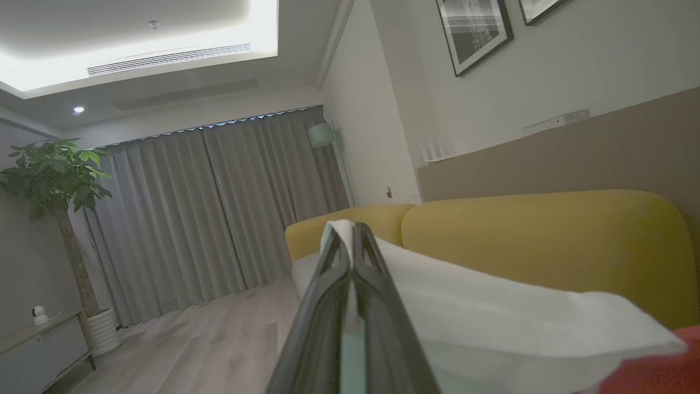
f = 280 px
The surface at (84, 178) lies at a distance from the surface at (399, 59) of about 10 ft.
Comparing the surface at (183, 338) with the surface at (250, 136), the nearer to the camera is the surface at (183, 338).
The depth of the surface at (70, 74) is 8 ft.
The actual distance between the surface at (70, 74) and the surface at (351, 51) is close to 8 ft.
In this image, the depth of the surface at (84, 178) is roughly 8 ft.
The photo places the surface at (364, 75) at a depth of 8 ft.
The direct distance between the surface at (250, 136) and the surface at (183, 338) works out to 8 ft.
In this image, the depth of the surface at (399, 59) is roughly 7 ft.
